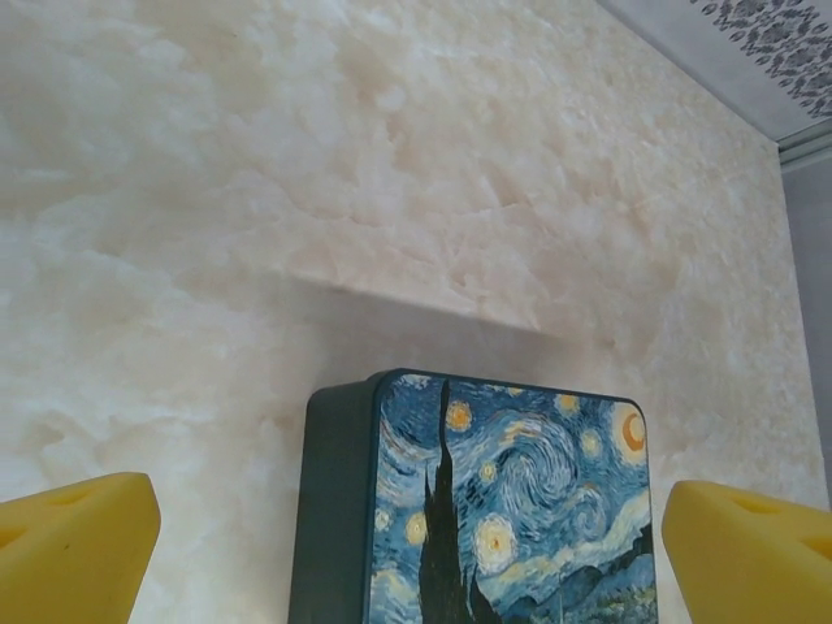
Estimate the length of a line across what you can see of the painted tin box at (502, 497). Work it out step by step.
Actual span ≈ 18.2 cm
Endpoints: (300, 497), (649, 497)
Span in pixels = 649 - 300 = 349 px
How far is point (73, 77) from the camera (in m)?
0.226
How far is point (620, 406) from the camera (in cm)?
27.3
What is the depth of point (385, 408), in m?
0.195
